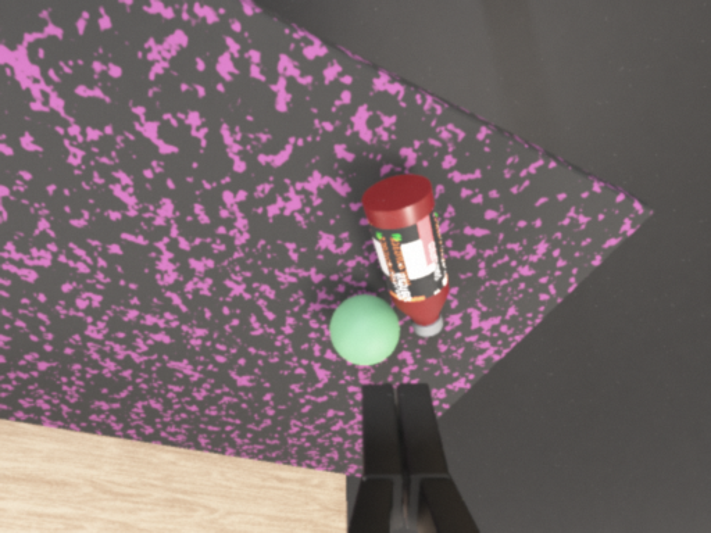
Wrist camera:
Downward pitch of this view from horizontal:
52 degrees
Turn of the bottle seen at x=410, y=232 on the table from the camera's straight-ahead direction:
13 degrees
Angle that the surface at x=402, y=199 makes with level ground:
90 degrees
